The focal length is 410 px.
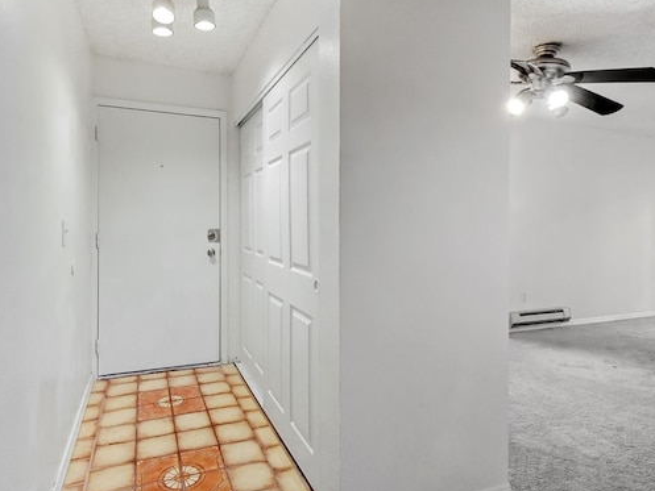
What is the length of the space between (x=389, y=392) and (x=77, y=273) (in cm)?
182

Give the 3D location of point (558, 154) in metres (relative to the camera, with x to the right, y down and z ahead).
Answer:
(2.75, -1.09, 5.21)

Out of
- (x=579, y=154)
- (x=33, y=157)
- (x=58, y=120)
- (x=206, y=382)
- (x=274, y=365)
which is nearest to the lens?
(x=33, y=157)

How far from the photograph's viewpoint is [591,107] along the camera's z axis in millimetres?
3214

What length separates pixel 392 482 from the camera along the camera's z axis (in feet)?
4.95

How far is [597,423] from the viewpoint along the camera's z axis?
2473 millimetres

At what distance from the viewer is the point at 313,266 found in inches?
68.4

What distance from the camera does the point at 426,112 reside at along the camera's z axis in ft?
5.13

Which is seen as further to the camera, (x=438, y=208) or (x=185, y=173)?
(x=185, y=173)

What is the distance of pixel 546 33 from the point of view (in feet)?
9.35

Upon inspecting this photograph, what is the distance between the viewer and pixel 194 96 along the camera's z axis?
311 cm

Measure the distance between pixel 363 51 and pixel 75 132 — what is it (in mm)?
1677

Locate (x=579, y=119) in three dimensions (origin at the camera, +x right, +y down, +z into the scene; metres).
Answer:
(2.90, -1.47, 5.05)

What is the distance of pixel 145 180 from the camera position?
2.94m

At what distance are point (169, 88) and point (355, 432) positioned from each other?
109 inches

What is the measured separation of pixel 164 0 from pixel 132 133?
46.2 inches

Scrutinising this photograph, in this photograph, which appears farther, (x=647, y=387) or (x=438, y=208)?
(x=647, y=387)

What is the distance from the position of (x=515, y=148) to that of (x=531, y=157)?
0.27 m

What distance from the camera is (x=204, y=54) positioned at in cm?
284

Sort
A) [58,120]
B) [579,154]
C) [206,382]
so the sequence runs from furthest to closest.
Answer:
[579,154]
[206,382]
[58,120]

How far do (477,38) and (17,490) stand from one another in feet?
7.31

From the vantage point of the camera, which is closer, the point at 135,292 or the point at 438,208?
the point at 438,208

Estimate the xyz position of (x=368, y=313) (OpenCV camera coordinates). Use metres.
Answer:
(0.14, 0.25, 1.46)
